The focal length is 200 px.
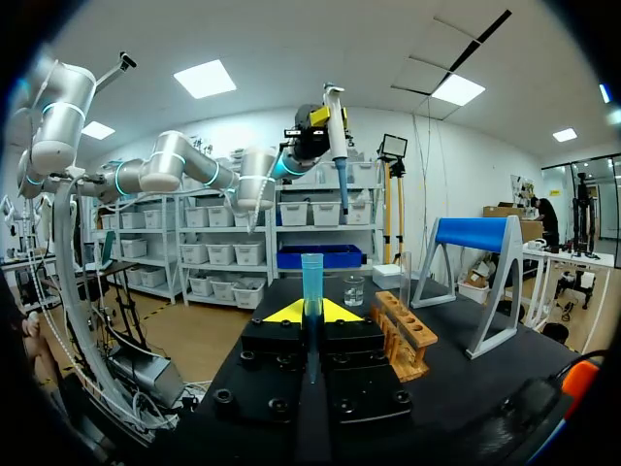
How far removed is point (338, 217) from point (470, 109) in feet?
8.795

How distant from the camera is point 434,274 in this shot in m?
2.601

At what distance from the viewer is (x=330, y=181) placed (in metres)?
2.070

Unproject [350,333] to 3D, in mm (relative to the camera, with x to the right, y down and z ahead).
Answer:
(16, 48, 82)

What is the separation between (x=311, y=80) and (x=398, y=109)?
4.566 feet

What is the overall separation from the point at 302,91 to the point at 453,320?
2.685 meters

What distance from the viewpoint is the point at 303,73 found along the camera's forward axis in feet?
5.891

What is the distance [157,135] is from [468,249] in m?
5.487

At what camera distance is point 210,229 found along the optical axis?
204.2cm

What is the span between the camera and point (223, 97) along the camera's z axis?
2087 millimetres

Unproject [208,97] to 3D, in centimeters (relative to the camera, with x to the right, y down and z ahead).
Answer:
(-138.7, -168.0, 200.9)

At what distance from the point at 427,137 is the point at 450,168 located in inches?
23.84

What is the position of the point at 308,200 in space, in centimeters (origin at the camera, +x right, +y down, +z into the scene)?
(-7.0, -27.4, 213.1)

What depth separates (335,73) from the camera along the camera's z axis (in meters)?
1.801

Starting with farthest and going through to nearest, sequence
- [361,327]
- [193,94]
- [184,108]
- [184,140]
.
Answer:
[184,108] > [193,94] > [184,140] > [361,327]

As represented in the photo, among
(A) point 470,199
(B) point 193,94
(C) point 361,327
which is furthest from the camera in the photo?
(A) point 470,199

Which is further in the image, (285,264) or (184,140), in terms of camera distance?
(285,264)

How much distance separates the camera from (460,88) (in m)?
1.579

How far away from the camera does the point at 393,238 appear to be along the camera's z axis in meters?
2.534

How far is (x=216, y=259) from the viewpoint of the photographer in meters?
2.070

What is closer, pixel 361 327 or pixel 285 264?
pixel 361 327

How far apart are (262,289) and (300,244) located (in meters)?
0.790

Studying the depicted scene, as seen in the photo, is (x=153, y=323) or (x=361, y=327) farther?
(x=153, y=323)
